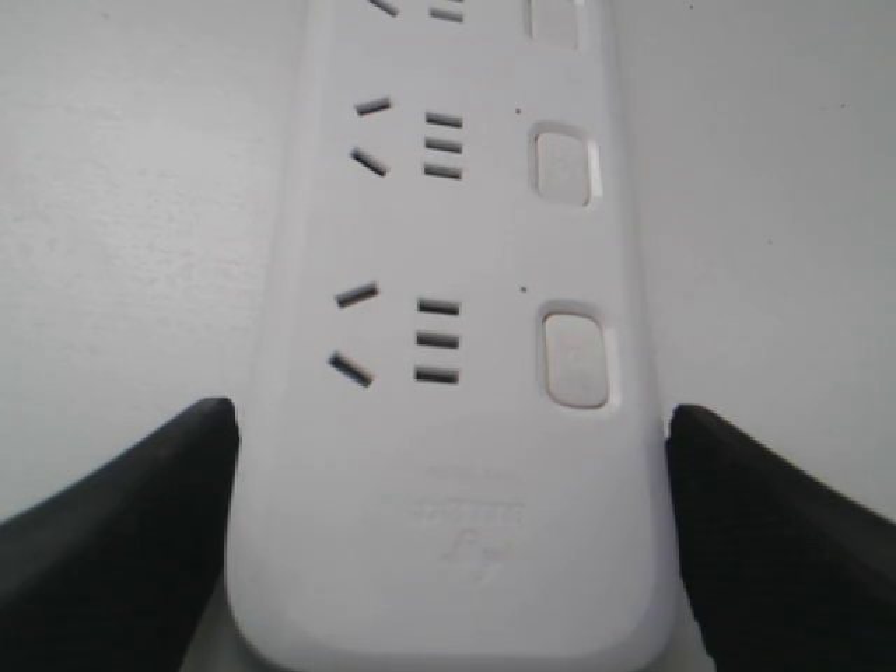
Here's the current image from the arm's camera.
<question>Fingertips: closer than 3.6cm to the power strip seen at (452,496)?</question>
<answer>Yes</answer>
